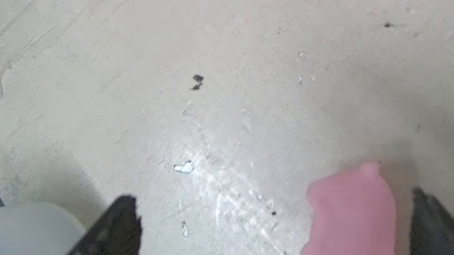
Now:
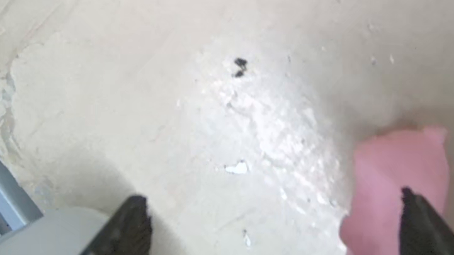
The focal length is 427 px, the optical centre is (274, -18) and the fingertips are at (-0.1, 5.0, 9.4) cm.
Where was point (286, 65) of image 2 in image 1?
[234, 81]
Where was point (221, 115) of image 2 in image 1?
[177, 121]
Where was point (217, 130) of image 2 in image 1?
[172, 134]
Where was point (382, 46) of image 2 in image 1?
[308, 69]
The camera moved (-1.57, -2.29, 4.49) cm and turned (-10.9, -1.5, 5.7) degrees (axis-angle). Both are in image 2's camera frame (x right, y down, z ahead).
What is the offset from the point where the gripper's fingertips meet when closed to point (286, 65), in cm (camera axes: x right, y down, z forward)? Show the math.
Same point in image 1: (234, 81)
Lens distortion: small
Without the rotation = (234, 81) rotated by (10.9, 1.5, -5.7) degrees = (252, 1)
Shift in y = 1 - 65 = -64 px
Pixels from centre = 1 - (-18) = 19 px
Depth = (focal length * move down - pixels from centre * move ahead) / shift = (427 * (-2.29) - 19 * 4.49) / (-64) = (-977.83 - 85.31) / (-64) = -1063.14 / (-64) = 16.6 cm
Right of the camera ≈ 0.5 cm
Down from the camera ≈ 3.0 cm
Offset = (right, down, depth) - fingertips = (0.5, 3.0, 16.6) - (-0.1, 5.0, 9.4) = (0.6, -2.0, 7.2) cm
Between the fingers? no
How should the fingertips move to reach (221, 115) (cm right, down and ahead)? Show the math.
Same point in image 1: (177, 121)
Lens distortion: small
Without the rotation = (177, 121) rotated by (10.9, 1.5, -5.7) degrees = (202, 43)
Shift in y = 43 - 115 = -72 px
Pixels from centre = 43 - (-18) = 61 px
Depth = (focal length * move down - pixels from centre * move ahead) / shift = (427 * (-2.29) - 61 * 4.49) / (-72) = (-977.83 - 273.89) / (-72) = -1251.72 / (-72) = 17.4 cm
Right of the camera ≈ -2.2 cm
Down from the camera ≈ 5.1 cm
Offset = (right, down, depth) - fingertips = (-2.2, 5.1, 17.4) - (-0.1, 5.0, 9.4) = (-2.1, 0.1, 8.0) cm
Between the fingers? no
